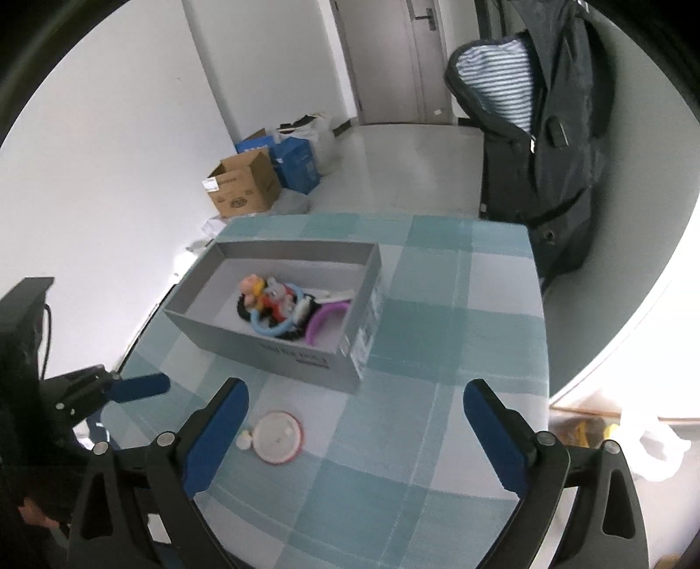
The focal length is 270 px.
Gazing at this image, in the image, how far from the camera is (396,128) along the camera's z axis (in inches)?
75.13

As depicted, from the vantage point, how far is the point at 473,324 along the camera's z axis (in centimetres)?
20.8

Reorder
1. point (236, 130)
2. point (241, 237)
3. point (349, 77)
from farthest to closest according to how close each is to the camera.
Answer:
point (349, 77) → point (236, 130) → point (241, 237)

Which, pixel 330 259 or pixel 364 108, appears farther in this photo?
pixel 364 108

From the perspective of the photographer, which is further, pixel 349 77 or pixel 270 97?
pixel 349 77

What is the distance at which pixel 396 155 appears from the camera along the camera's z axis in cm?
148.3

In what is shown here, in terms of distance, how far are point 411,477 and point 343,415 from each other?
0.066 m

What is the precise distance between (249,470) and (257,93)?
1.674 metres

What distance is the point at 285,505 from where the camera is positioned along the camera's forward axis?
143 mm

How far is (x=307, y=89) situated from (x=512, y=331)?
2.049m

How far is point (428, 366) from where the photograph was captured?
0.194 meters

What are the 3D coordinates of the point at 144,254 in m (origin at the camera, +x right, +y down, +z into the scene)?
(-0.839, -0.193, 0.807)

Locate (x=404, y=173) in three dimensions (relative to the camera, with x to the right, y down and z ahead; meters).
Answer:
(0.247, -0.691, 1.300)

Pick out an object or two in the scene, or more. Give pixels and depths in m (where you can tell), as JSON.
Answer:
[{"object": "dark backpack", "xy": [538, 131], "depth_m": 0.219}, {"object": "blue ring", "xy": [274, 328]}, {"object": "small charm", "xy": [278, 436], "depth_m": 0.176}, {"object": "purple bangle", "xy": [322, 315]}]

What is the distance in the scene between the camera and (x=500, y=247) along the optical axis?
257 millimetres

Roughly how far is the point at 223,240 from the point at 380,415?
35.0 cm

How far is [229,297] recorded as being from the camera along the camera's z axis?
11.31 inches

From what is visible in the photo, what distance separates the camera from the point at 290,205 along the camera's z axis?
109.7 centimetres
